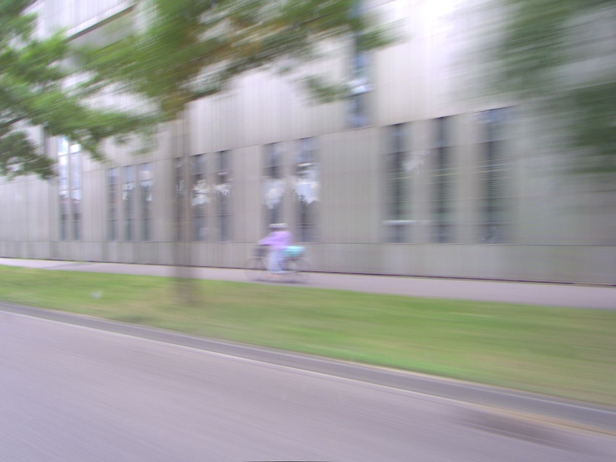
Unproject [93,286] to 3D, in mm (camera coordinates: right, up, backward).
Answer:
(-6279, -1558, -10677)

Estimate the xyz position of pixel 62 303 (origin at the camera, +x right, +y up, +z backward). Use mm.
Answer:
(-5136, -1448, -7591)

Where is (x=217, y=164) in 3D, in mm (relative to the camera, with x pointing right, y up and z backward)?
(-3857, 2728, -15889)

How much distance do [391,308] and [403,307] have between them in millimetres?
252

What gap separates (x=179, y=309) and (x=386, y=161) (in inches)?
321

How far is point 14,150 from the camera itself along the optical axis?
1514cm

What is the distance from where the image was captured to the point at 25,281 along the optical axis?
11.8 m

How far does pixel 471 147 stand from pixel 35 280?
563 inches

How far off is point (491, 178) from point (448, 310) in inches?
209

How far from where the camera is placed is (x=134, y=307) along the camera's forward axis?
716 cm

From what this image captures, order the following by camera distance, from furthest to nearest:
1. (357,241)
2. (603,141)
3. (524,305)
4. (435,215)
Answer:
(357,241) > (435,215) > (524,305) > (603,141)

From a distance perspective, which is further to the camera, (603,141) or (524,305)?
(524,305)

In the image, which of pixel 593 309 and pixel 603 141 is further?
pixel 593 309

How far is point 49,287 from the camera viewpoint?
10401 mm

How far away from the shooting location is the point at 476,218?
11.3m

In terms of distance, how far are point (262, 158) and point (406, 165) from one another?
5.56m

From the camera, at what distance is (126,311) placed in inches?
268

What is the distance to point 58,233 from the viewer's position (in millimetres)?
21711

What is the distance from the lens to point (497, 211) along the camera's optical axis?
1113 cm

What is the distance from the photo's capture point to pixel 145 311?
6.82 metres

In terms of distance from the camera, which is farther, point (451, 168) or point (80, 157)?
point (80, 157)

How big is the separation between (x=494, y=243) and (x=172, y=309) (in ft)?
29.1

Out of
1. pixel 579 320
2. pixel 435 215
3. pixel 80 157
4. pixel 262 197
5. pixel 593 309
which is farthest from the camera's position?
pixel 80 157
